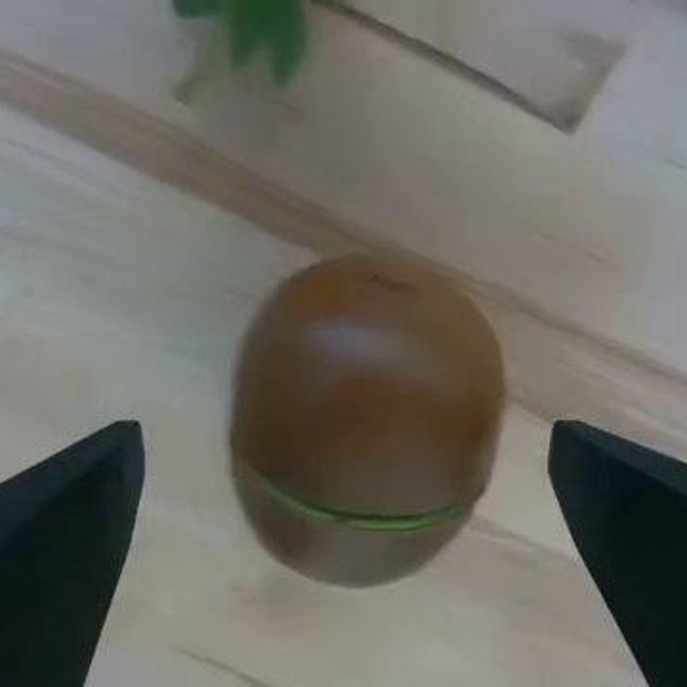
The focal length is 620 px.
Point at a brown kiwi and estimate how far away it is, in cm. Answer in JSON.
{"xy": [365, 418], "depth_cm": 10.2}
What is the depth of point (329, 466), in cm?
10.4
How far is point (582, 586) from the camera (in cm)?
16.3
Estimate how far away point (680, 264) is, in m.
0.126
